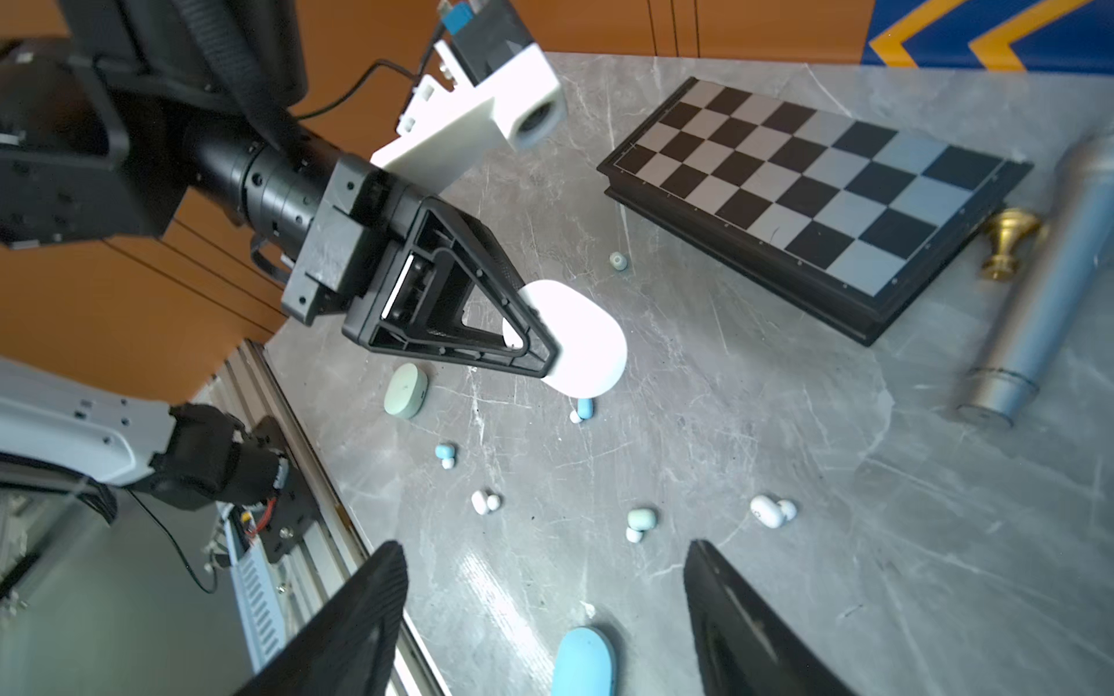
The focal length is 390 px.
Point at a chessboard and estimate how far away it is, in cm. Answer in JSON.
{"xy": [837, 206], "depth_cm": 32.5}
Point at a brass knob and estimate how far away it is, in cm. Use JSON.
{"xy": [1007, 233], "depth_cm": 28.3}
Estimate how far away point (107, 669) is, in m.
0.47
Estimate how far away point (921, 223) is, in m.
0.29
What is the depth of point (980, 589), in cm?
22.7
